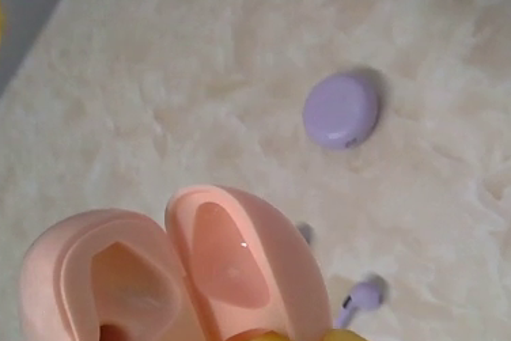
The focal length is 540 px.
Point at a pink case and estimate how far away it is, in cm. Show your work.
Pixel: (132, 304)
Edges: (27, 338), (316, 264)
Apparent size = sqrt((316 - 27)^2 + (338 - 264)^2) = 298 px
True size: about 4.6 cm
Distance from the camera = focal length * true size / apparent size = 540 * 4.6 / 298 = 8.3 cm
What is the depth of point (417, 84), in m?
0.327
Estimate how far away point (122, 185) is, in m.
0.449
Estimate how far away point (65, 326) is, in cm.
7.6
